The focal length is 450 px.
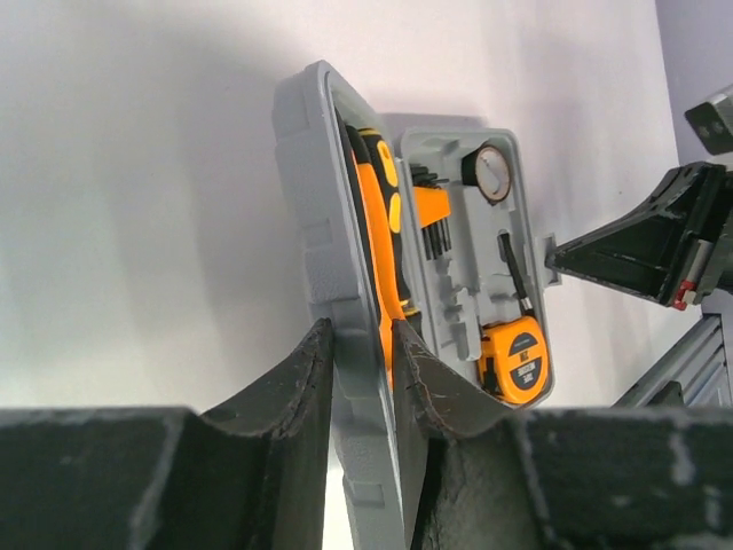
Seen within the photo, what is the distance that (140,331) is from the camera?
0.617 feet

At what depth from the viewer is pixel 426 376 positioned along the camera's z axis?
9.5 cm

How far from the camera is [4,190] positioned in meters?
0.162

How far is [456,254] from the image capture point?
29.1 centimetres

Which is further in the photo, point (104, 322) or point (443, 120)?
point (443, 120)

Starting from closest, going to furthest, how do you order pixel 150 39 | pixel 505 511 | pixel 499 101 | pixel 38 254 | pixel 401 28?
pixel 505 511
pixel 38 254
pixel 150 39
pixel 401 28
pixel 499 101

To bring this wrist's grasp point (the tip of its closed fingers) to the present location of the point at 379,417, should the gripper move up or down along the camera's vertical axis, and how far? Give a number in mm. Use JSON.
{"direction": "down", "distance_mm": 28}

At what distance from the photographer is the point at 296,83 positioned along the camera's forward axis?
0.140 meters

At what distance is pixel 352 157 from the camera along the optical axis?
153 mm

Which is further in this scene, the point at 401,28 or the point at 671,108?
the point at 671,108

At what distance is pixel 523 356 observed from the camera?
0.310 meters

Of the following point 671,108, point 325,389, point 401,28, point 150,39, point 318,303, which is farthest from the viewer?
point 671,108

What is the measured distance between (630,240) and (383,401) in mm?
253

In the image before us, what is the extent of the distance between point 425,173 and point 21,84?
20.3 centimetres

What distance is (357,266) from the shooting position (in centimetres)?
14.1

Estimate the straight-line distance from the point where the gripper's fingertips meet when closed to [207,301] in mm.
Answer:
93

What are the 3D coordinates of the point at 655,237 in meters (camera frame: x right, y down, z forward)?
(0.197, -0.026, 0.305)

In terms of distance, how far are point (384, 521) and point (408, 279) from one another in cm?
11.9

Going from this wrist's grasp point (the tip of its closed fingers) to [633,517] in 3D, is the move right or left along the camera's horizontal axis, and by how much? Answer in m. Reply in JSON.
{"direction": "right", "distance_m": 0.020}

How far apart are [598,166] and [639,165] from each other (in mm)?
109

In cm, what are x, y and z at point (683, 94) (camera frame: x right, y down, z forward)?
(44.0, -25.4, 61.8)

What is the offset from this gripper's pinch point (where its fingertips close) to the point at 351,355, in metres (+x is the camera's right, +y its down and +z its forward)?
(-0.004, 0.007, -0.005)

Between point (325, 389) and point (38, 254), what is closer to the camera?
point (325, 389)

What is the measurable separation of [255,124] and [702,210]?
29.0 centimetres

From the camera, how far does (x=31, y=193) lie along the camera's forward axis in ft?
0.549

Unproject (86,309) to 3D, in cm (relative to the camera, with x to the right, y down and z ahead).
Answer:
(-11.3, 1.4, 17.6)

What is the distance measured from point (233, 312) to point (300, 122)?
10.8cm
